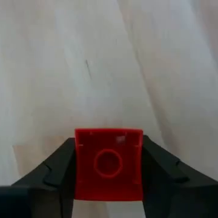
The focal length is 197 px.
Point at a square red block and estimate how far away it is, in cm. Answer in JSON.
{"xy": [108, 163], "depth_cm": 9.2}
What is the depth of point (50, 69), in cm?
12.1
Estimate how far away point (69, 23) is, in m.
0.125
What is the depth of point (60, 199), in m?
0.067
